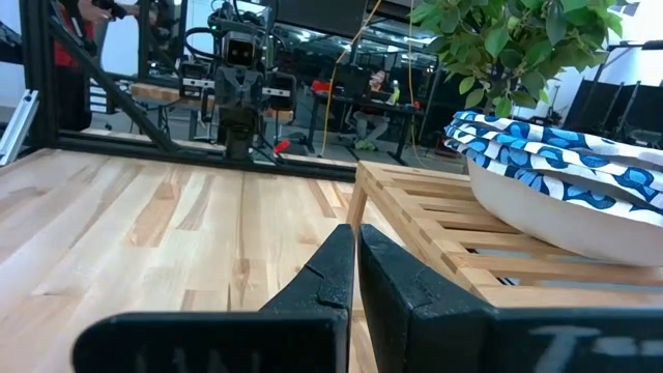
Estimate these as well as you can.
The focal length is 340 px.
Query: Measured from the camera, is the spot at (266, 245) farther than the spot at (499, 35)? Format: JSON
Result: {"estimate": true}
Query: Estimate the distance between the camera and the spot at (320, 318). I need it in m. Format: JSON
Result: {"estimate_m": 0.035}
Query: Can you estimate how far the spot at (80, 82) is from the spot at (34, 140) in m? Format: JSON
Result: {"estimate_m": 0.142}
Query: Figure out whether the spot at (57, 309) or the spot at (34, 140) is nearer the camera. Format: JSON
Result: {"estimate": "spot at (57, 309)"}
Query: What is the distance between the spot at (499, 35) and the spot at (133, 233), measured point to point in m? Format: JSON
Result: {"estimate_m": 0.517}
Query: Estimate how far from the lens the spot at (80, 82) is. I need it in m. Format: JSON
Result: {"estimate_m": 0.671}
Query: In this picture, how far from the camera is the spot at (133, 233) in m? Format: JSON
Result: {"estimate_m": 0.429}
